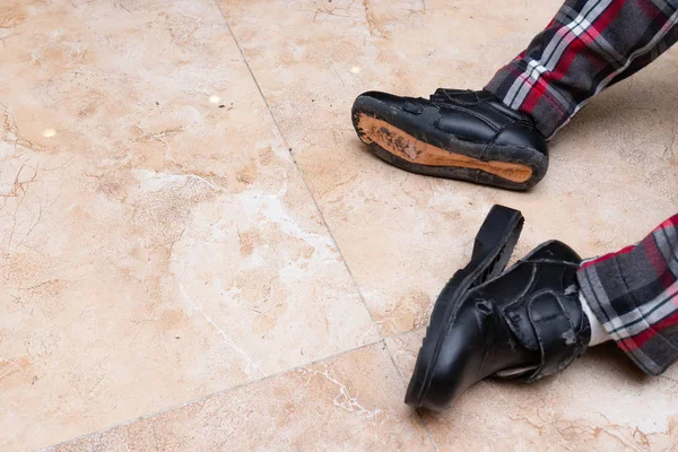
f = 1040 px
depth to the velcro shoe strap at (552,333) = 954 millimeters.
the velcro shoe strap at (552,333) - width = 37 millimeters.
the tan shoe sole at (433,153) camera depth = 1147 millimeters.
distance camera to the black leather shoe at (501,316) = 954 millimeters.
